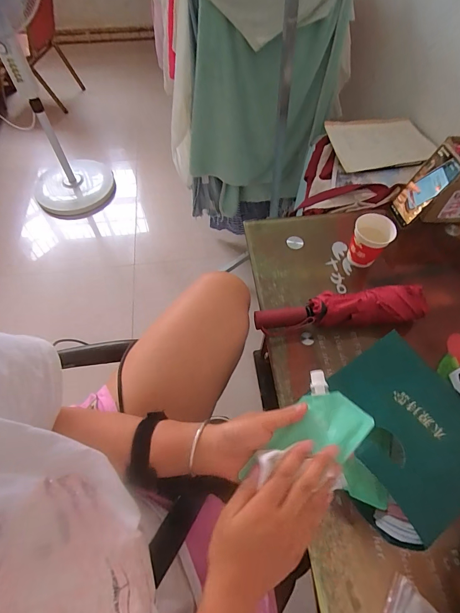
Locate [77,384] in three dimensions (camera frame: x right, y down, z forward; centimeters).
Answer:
(-28.5, 14.6, 63.5)

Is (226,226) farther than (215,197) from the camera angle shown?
Yes

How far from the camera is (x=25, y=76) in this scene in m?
1.23

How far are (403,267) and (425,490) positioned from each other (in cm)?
44.2

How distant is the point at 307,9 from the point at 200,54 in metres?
0.28

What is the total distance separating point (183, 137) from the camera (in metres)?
1.12

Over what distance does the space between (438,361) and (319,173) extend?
1.839 feet

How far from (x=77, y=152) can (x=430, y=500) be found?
2517 mm

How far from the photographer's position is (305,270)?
0.69 metres

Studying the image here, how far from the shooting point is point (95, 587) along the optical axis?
24.2cm

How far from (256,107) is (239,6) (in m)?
0.27

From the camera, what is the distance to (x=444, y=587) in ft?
1.40

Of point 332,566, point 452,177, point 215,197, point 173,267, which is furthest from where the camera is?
point 173,267

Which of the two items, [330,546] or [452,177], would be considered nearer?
[330,546]

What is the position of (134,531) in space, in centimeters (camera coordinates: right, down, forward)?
(-8.5, 20.1, 30.3)

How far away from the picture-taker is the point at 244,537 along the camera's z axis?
12.64 inches

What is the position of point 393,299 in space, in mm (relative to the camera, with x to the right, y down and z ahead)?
(280, -12, 579)

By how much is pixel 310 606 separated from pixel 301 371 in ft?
2.59

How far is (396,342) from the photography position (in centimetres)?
49.2

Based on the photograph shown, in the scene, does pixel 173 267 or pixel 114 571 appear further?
pixel 173 267

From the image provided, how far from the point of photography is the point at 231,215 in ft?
4.50

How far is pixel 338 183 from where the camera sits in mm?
844

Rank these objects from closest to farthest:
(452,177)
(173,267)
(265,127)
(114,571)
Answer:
(114,571)
(452,177)
(265,127)
(173,267)
